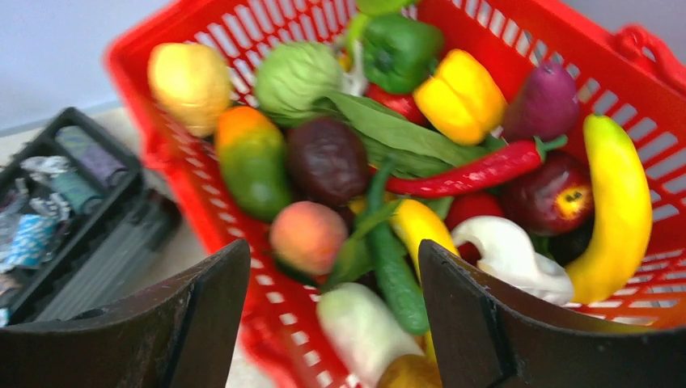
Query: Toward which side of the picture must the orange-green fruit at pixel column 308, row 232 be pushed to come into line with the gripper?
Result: Right.
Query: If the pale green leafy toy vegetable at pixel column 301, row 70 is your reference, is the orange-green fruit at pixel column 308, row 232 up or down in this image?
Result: Down.
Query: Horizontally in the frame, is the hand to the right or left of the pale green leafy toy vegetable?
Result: Right.
